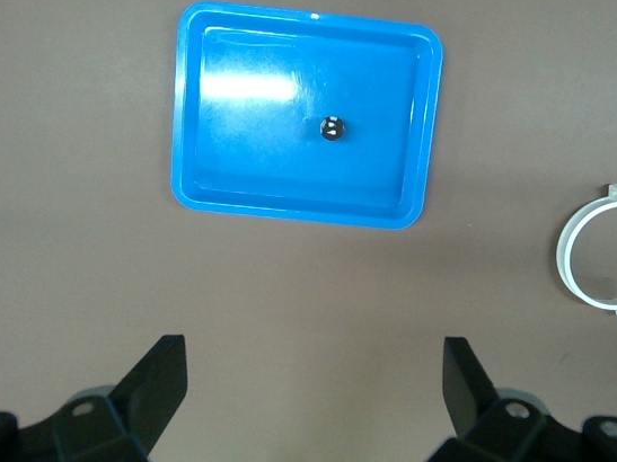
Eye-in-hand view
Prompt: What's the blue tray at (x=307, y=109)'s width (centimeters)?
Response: Approximately 33.4 centimeters.

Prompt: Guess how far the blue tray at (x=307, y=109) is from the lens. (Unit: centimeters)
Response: I'd say 58.6 centimeters.

